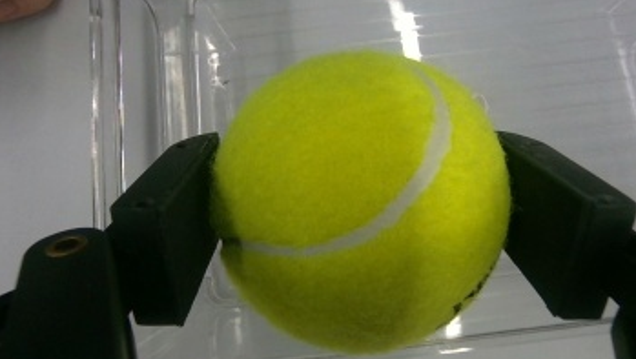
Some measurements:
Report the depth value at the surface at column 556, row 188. 0.075 m
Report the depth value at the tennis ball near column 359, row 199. 0.067 m
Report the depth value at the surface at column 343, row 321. 0.071 m
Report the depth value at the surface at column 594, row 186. 0.071 m
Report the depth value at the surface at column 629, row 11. 0.186 m
